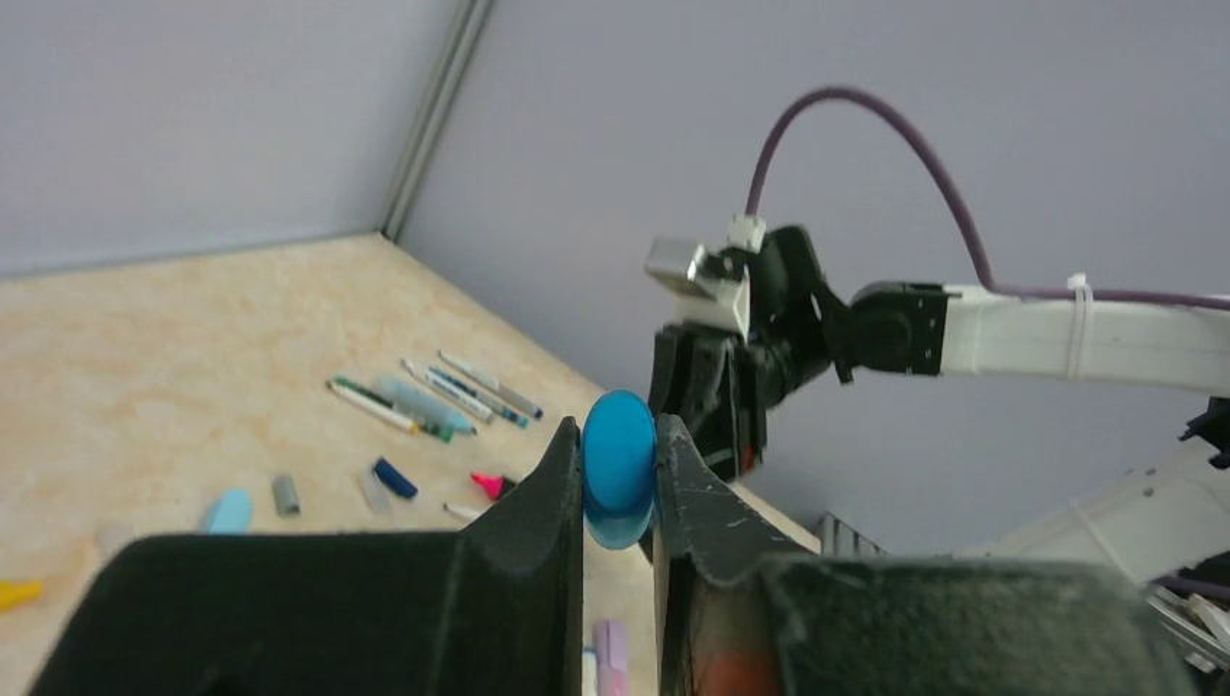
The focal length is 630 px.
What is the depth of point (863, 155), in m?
0.707
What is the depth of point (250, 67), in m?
0.577
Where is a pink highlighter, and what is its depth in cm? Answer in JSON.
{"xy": [608, 630], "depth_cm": 46.4}
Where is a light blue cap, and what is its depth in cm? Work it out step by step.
Location: (617, 434)
Opposite edges: (618, 390), (618, 548)
Span in the image = 548 - 390 = 158 px
True span ≈ 3.1 cm
Distance = focal length × true span / span in the image = 630 × 3.1 / 158 = 12.4 cm
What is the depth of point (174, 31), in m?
0.499
